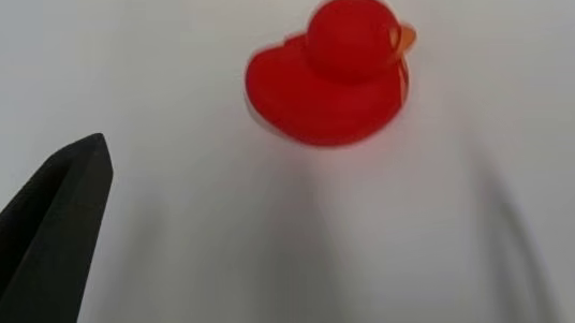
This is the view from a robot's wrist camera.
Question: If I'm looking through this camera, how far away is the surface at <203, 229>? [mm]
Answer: Approximately 221 mm.

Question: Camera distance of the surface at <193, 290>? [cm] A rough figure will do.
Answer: Approximately 21 cm.

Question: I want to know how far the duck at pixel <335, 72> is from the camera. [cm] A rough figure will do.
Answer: Approximately 21 cm.

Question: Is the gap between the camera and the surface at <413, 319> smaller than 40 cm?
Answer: Yes.

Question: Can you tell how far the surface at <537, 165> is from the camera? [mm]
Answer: Approximately 207 mm.

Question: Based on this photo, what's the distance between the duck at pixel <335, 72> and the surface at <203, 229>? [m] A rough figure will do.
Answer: Approximately 0.06 m.

